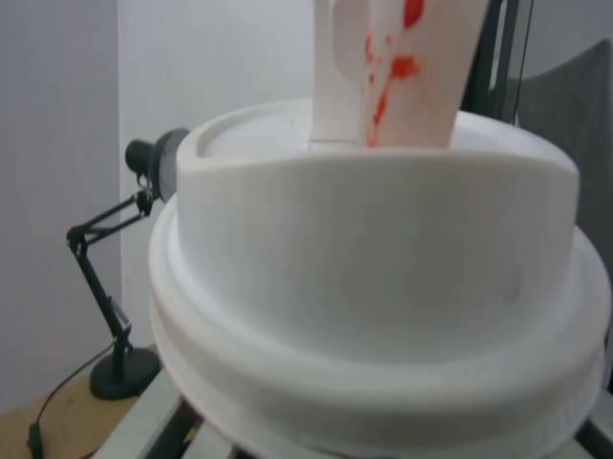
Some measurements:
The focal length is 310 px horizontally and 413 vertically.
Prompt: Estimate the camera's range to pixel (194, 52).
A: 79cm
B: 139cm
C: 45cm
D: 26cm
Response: A

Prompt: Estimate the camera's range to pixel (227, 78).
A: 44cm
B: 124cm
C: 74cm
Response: C

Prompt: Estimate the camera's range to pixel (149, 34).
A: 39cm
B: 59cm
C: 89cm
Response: C

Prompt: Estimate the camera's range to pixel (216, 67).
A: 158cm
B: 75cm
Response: B

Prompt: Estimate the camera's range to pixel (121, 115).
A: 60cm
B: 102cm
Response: B

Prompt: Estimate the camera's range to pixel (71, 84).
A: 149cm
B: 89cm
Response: B

